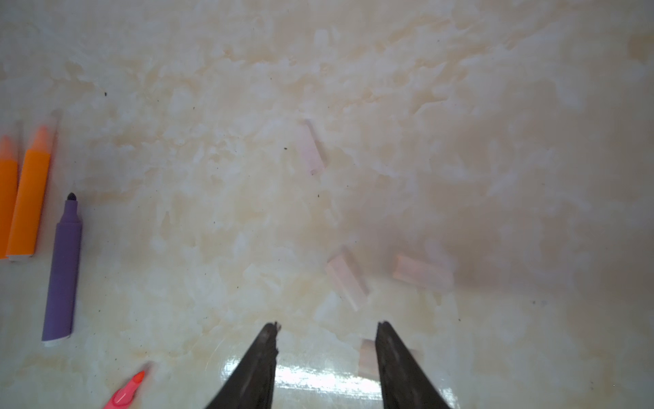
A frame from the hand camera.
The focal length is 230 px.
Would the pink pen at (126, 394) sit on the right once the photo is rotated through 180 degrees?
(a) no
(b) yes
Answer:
(b)
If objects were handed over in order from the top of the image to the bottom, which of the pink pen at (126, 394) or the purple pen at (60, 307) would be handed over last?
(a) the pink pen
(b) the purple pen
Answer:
(a)
